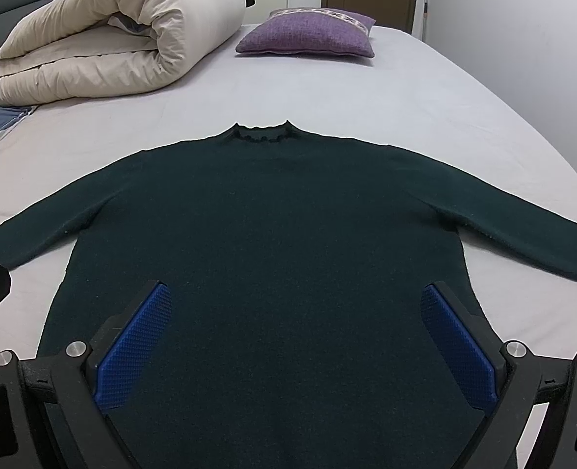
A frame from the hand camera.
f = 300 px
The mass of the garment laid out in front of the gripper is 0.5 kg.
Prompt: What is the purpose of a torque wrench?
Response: A torque wrench is used to tighten a fastener to a specified torque.

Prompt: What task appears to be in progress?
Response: The robot appears to be preparing to fold a garment that has been laid flat.

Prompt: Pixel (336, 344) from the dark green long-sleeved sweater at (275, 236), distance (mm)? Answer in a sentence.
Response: Between pixel (336, 344) and the dark green long-sleeved sweater at (275, 236), the distance is 143 millimetres.

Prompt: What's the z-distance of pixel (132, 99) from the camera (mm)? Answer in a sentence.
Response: The distance from the camera to pixel (132, 99) is 610 millimetres.

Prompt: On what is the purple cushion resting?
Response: On the bed

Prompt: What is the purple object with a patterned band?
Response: It is a cushion.

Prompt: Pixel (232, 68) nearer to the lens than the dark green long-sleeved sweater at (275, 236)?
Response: No.

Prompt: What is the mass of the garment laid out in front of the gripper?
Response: 0.5 kg

